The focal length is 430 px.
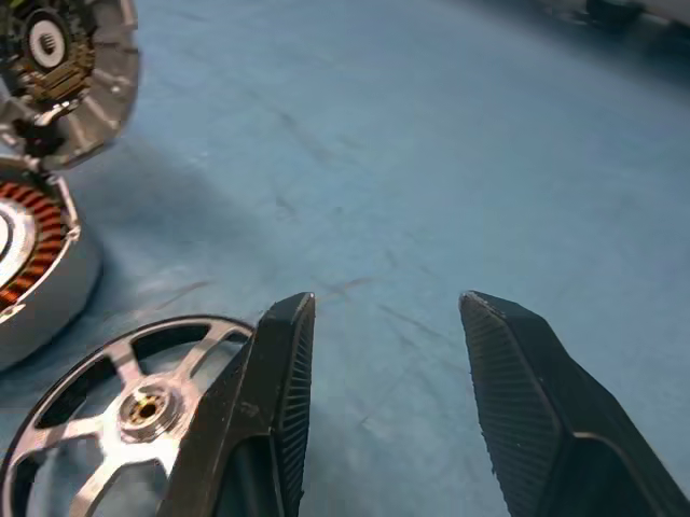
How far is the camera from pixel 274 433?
0.200 ft

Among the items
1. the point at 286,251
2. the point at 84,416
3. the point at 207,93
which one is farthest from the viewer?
the point at 207,93

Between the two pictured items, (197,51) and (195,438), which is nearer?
(195,438)

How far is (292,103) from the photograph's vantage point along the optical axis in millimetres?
287

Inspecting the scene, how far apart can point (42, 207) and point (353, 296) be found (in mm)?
135

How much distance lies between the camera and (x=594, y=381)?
6.6 centimetres

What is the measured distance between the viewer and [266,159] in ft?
0.82

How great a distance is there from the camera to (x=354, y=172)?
0.25m

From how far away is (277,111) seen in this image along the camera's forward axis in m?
0.28

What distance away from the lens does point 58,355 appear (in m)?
0.16

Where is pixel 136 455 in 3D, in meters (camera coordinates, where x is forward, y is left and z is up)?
(0.126, 0.061, -0.058)

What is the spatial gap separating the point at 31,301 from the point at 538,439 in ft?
0.53

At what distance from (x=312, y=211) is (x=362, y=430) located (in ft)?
0.38

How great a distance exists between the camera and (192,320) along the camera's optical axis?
16.8cm

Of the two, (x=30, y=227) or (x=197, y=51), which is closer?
(x=30, y=227)

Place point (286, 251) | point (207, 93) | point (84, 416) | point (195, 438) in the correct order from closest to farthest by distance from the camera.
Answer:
1. point (195, 438)
2. point (84, 416)
3. point (286, 251)
4. point (207, 93)

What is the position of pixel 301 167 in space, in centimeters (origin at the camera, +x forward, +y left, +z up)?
(24.9, 2.2, 5.4)

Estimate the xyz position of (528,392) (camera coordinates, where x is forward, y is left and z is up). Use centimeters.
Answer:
(6.7, -3.0, -2.1)

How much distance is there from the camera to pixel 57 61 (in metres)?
0.16

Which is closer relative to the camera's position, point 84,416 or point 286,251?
point 84,416

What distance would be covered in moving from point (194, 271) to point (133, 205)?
56mm

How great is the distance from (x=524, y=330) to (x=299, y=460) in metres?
0.05
